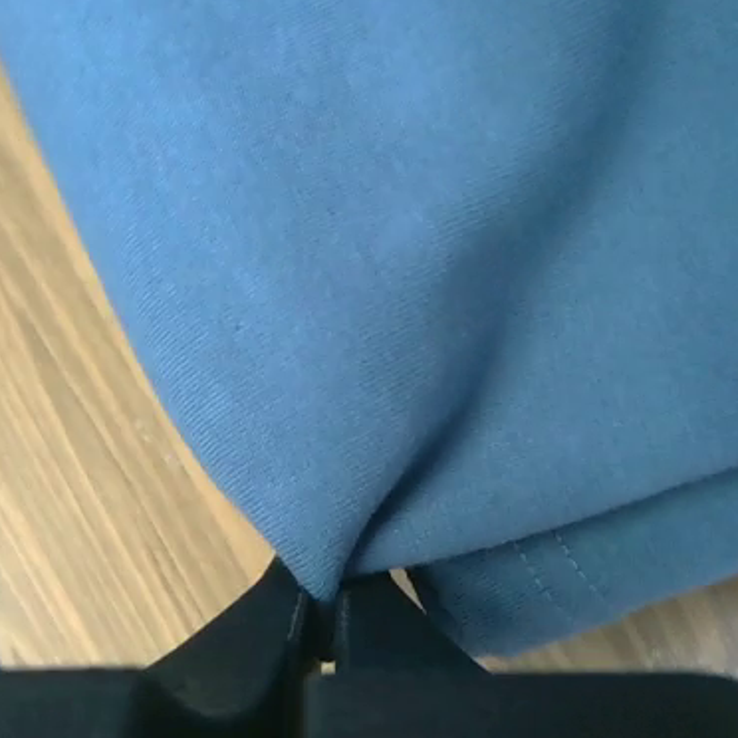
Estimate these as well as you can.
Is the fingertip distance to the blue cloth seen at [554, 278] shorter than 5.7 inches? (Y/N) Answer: Y
